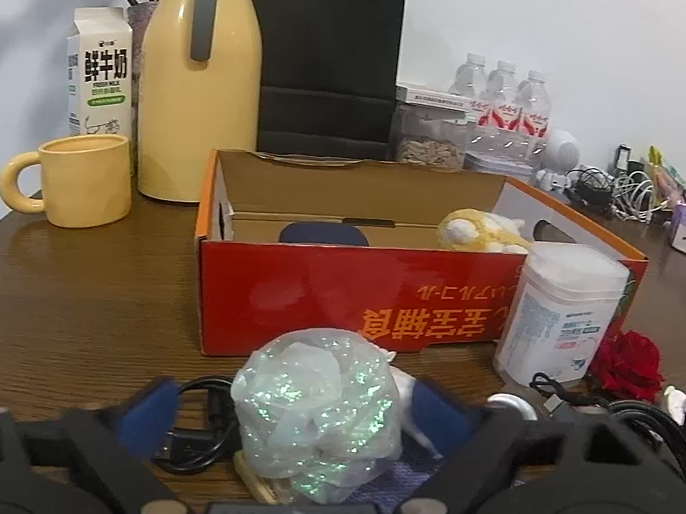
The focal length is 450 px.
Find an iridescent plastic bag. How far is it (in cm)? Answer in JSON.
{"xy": [319, 410], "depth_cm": 13.3}
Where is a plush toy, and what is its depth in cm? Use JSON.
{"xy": [468, 228], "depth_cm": 32.3}
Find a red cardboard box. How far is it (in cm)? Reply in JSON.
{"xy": [405, 292], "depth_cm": 23.6}
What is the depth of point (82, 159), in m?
0.365
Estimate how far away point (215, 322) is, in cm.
23.1
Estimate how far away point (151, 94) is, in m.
0.428
